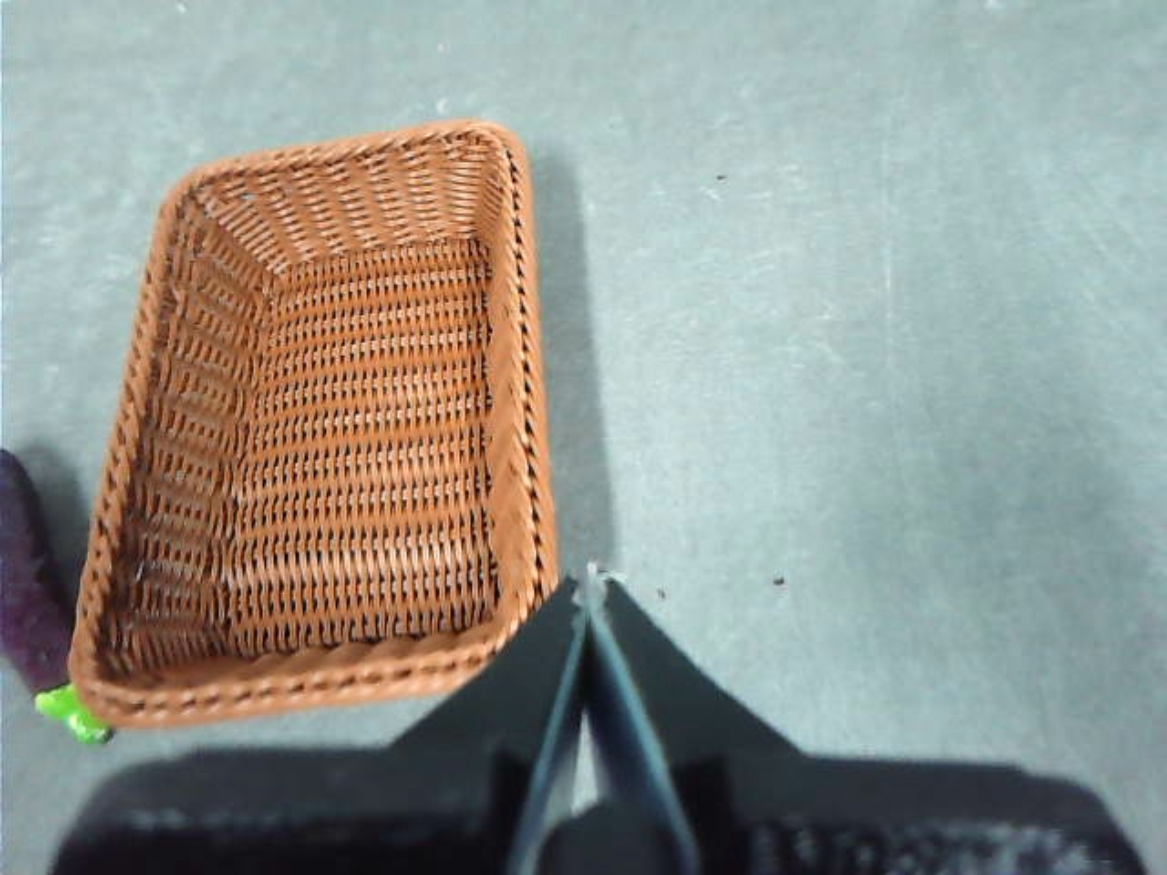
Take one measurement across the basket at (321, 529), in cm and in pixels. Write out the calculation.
True size ~ 18.7 cm
Edge pixels: (112, 437), (541, 407)
Size in the image = sqrt((541 - 112)**2 + (437 - 407)**2) = 430 px
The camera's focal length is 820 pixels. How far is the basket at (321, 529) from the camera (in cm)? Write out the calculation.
Distance = focal length * true size / size in the image = 820 * 18.7 / 430 = 35.7 cm
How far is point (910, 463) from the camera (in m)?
0.389
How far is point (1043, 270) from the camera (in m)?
0.429
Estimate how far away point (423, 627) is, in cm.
36.6
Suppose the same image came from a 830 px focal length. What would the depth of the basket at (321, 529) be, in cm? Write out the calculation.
Distance = focal length * true size / size in the image = 830 * 18.7 / 430 = 36.1 cm
